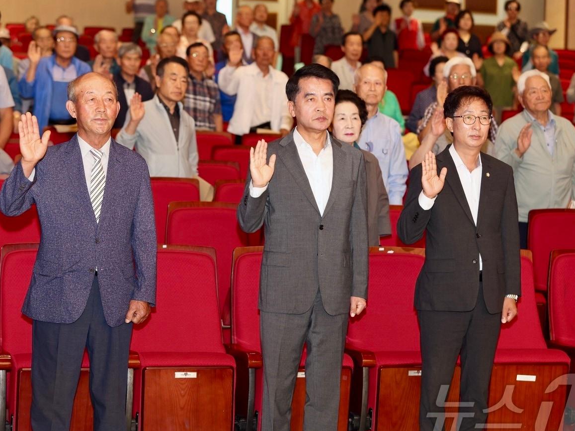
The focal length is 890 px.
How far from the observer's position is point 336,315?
297cm

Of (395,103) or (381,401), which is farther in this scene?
(395,103)

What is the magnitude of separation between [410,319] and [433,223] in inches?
28.1

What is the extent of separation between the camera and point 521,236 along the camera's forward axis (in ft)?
16.0

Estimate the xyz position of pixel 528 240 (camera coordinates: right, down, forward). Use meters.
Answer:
(1.26, 0.13, 4.65)

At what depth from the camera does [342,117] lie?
386 cm

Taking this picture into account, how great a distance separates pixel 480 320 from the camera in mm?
3167

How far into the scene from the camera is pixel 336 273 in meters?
2.97

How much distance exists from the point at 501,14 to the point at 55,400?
13.8 metres

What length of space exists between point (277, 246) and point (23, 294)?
1.08 m

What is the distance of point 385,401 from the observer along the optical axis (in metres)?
3.38

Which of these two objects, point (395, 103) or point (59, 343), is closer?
point (59, 343)

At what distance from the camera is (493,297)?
3.15 metres

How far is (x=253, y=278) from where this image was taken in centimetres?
365

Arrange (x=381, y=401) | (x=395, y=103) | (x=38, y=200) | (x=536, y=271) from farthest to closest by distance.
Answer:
(x=395, y=103) → (x=536, y=271) → (x=381, y=401) → (x=38, y=200)

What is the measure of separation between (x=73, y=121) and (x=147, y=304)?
395 centimetres

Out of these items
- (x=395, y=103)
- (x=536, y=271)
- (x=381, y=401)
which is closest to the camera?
(x=381, y=401)

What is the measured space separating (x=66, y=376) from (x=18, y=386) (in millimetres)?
301

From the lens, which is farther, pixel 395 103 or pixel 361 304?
pixel 395 103

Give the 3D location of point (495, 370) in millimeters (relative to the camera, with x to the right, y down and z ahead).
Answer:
(818, 610, 3488)

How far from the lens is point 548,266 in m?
3.92

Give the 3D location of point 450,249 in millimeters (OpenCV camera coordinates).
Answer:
(577, 121, 3155)

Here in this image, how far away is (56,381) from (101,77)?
1.02 m
